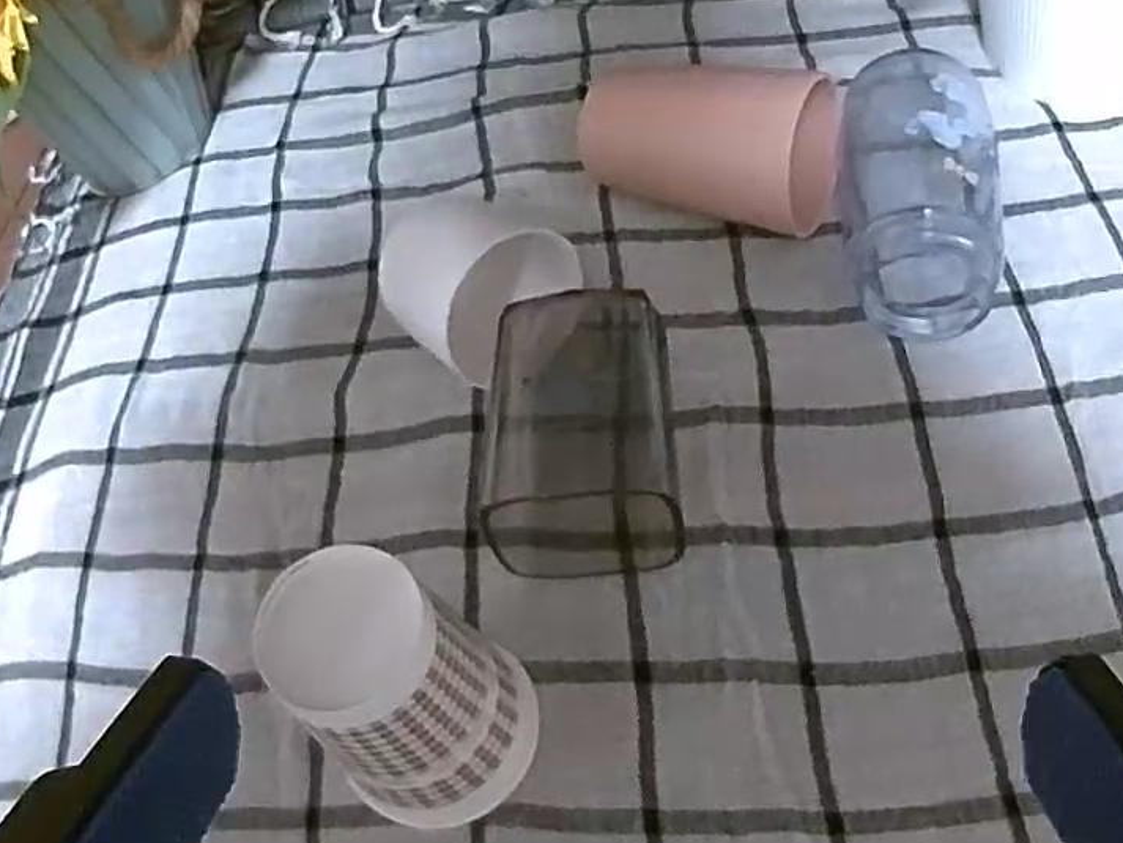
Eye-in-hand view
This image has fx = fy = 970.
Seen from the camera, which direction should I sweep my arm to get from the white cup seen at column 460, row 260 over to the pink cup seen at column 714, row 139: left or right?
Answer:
right
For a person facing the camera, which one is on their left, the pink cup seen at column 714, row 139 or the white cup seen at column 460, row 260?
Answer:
the pink cup
